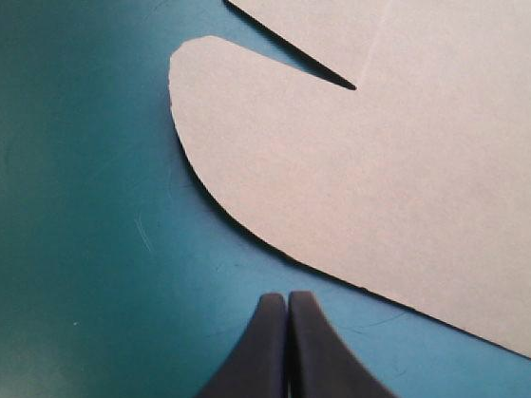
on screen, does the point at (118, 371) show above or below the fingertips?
below

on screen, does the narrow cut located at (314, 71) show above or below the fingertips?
above

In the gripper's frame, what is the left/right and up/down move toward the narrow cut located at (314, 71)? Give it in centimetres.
right by 1.8 centimetres, up by 4.9 centimetres

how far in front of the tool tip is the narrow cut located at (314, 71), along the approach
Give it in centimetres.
about 16.2 centimetres

